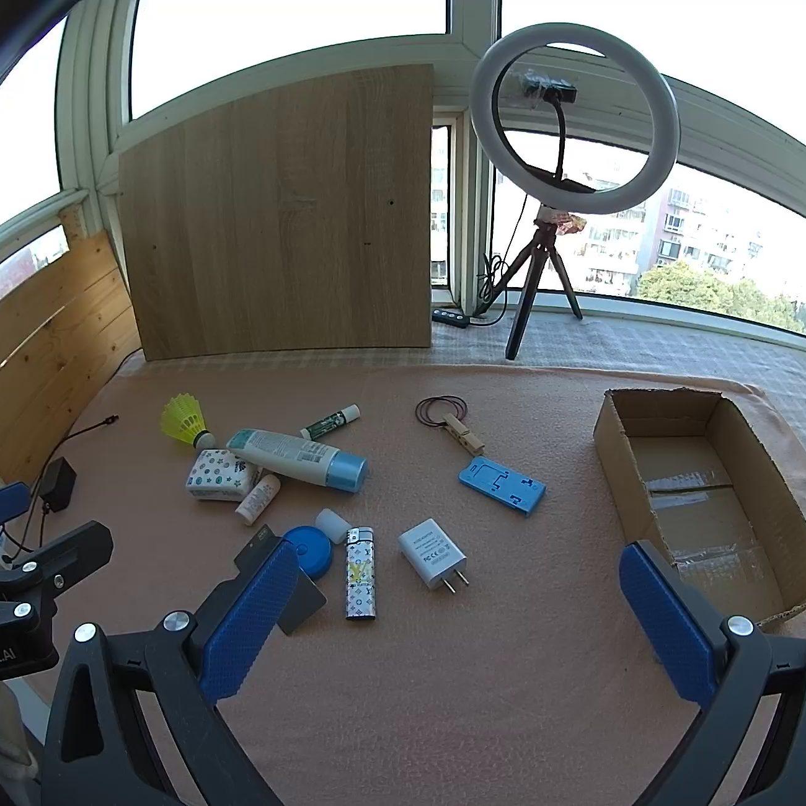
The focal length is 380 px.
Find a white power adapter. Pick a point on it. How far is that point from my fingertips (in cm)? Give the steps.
Where the fingertips would meet: at (460, 535), depth ≈ 12.9 cm
White power adapter: at (436, 558), depth ≈ 27.8 cm
Forward = object depth - fingertip depth = 27.8 - 12.9 = 14.9 cm
Right of the fingertips ≈ -1.7 cm
Down from the fingertips ≈ 6.1 cm
Distance = √(forward² + right² + down²) = √(14.9² + (-1.7)² + 6.1²) = 16.2 cm
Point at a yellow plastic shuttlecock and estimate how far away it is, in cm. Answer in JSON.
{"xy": [181, 421], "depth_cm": 36.0}
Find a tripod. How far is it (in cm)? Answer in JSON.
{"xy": [539, 250], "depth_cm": 47.5}
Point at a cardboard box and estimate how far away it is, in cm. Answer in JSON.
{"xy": [694, 482], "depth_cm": 34.7}
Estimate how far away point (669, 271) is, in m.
0.596
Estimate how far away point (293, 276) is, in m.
0.474
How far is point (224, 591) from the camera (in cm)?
7.3
